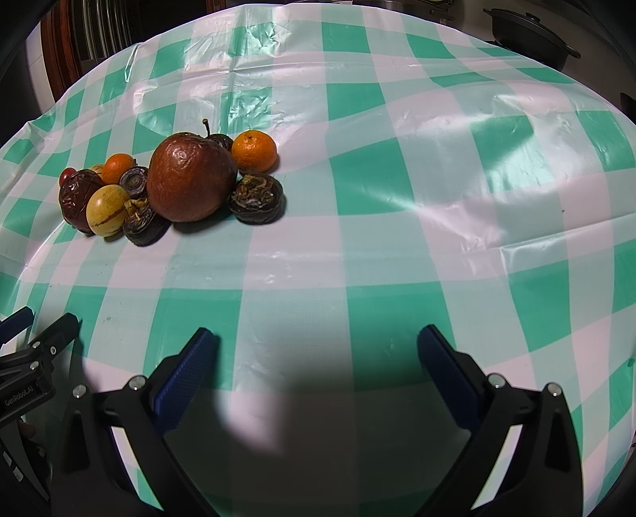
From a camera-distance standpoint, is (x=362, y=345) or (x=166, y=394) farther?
(x=362, y=345)

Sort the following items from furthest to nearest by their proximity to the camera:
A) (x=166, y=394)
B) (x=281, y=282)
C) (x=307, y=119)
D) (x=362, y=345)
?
(x=307, y=119) → (x=281, y=282) → (x=362, y=345) → (x=166, y=394)

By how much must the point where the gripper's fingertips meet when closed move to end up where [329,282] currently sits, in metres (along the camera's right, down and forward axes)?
(0.005, -0.026, 0.000)

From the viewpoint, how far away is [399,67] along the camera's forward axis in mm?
200

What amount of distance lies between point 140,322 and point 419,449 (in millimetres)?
162

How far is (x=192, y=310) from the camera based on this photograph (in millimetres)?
120

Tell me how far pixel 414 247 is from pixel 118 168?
0.270 m

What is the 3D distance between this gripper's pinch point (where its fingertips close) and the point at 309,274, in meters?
0.031

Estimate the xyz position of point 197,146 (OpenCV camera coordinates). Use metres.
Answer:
(-0.073, -0.071, 0.124)

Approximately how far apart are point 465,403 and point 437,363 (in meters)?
0.026

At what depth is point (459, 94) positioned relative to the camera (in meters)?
0.137

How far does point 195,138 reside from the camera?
0.411 feet

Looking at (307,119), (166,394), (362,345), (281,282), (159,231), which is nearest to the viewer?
(166,394)

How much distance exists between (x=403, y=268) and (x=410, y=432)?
87 mm

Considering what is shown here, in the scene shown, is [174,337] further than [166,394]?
Yes

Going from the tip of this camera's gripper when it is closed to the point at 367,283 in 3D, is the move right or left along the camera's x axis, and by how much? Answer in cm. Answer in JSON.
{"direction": "right", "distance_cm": 2.5}

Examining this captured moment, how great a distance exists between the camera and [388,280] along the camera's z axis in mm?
129

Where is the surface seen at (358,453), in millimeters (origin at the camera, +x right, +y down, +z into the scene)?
(17, 81, 80)

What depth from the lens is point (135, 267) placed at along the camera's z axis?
13.8 cm

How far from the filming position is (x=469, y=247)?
137mm

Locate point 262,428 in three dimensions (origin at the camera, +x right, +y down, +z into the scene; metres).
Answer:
(-0.024, 0.072, 0.087)

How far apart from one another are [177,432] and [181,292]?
0.258 feet

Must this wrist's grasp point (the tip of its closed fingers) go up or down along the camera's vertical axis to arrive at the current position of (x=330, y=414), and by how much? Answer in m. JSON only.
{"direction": "down", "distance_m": 0.029}

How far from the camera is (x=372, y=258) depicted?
0.452 ft

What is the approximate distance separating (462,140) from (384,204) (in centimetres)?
7.9

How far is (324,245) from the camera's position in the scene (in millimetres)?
145
